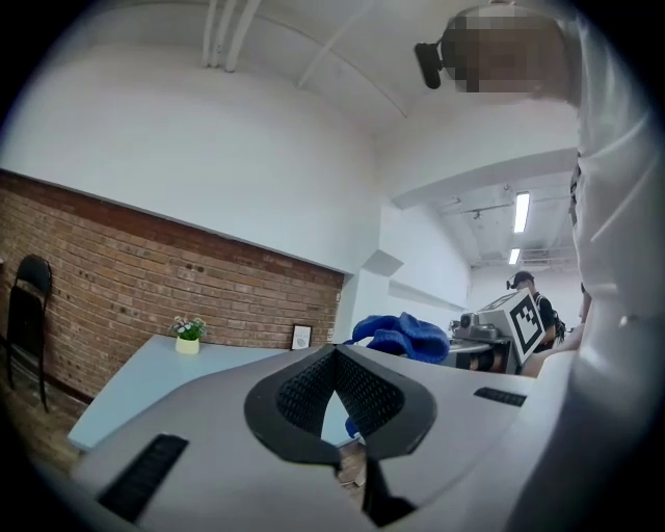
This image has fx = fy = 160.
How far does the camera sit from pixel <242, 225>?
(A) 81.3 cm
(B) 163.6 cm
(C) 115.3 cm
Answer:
(A)
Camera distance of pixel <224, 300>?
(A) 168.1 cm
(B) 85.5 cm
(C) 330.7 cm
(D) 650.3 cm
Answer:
(B)
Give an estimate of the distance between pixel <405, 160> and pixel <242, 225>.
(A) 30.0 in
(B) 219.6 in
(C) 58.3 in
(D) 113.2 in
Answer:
(C)
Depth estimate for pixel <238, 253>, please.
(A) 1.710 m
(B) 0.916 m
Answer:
(B)
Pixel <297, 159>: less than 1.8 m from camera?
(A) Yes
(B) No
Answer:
(A)
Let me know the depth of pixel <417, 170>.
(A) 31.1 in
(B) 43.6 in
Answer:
(B)
